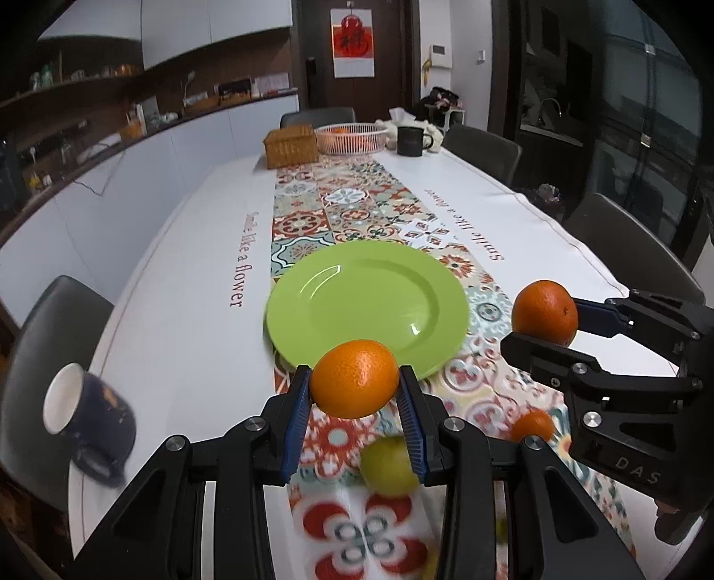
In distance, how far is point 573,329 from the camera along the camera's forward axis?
0.102 m

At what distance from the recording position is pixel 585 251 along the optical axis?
38.5 centimetres

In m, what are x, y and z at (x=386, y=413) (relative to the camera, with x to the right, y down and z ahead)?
(0.027, 0.094, 0.221)

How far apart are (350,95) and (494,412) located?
7.789ft

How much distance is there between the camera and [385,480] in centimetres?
14.8

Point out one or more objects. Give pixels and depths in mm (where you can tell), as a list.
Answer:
- empty green plate (357,304): 308 mm
- dark mug (89,424)
- black mug (411,141): 726 mm
- white basket (353,138): 744 mm
- wicker box (291,145): 689 mm

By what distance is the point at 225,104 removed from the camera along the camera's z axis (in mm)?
1307

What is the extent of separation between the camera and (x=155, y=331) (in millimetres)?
296

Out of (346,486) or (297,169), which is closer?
(346,486)

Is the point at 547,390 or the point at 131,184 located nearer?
the point at 547,390

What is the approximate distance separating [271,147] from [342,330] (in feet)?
2.166

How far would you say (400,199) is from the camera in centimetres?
51.8

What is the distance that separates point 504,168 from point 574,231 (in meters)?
0.310

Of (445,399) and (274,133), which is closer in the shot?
(445,399)

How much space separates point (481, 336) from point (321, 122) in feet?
3.984

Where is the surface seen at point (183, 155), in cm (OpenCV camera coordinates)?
(-115.5, -100.0, 139.2)

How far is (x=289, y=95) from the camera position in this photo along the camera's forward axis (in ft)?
4.443

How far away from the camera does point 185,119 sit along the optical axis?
124.0cm
